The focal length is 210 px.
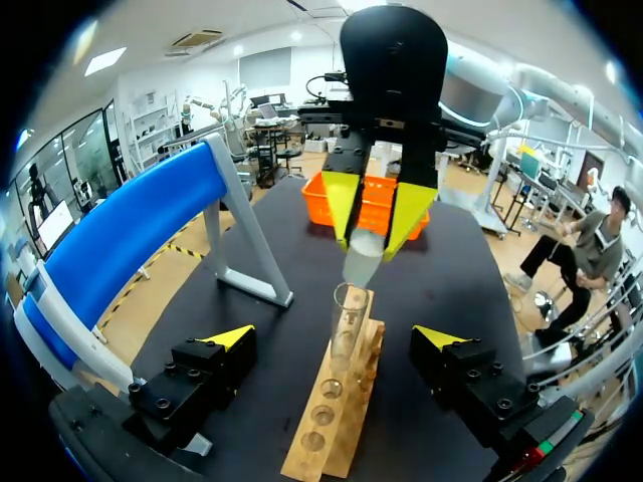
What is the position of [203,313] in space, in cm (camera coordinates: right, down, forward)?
(-22.9, 11.1, 32.0)

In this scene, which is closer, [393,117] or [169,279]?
[393,117]

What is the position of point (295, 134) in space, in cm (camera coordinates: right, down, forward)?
(-82.0, -266.9, 427.5)

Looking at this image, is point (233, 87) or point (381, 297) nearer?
point (381, 297)

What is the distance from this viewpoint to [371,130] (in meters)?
0.127

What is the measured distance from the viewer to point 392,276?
1.321ft

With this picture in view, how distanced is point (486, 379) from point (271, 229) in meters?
0.503

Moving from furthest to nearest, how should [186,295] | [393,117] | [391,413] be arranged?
1. [186,295]
2. [391,413]
3. [393,117]

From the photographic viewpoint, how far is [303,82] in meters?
3.966

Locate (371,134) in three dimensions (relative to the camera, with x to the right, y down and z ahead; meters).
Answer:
(0.026, -0.079, 0.126)

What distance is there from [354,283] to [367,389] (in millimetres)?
206

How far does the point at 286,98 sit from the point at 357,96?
226.65 inches

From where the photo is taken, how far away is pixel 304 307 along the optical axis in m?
0.347

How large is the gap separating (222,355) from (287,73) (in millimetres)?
5957

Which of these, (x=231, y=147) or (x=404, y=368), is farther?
(x=231, y=147)

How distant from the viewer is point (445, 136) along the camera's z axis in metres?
0.118

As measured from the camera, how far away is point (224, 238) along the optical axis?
0.474 metres

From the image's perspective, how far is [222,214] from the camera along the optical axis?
1.980 meters

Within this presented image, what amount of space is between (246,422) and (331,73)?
41.2 cm

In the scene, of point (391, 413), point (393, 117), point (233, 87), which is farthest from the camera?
point (233, 87)

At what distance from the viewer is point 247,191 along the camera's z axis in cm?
149.3

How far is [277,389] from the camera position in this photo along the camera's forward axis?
9.54 inches

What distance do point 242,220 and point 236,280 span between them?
0.166 metres
